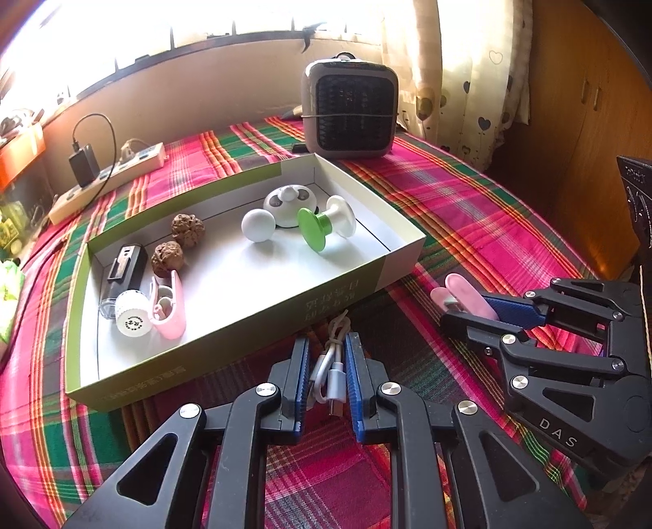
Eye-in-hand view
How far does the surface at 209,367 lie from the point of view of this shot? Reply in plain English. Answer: Measured from the camera, the surface at 209,367 is 118 mm away.
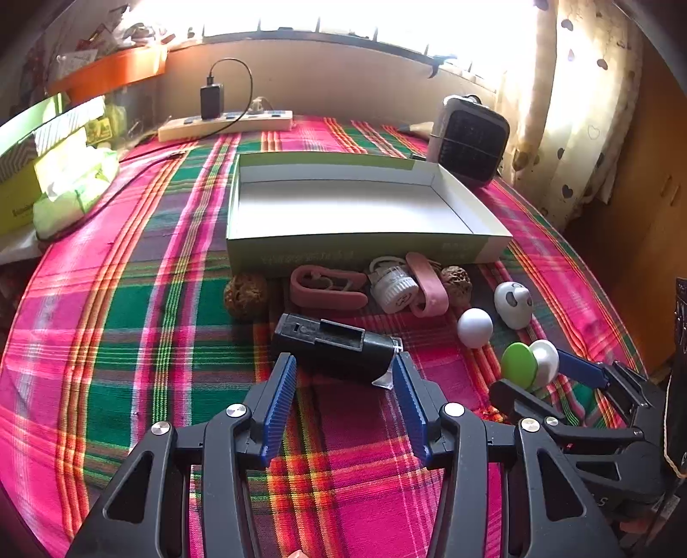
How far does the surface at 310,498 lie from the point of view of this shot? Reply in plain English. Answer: Measured from the camera, the surface at 310,498 is 93 mm away.
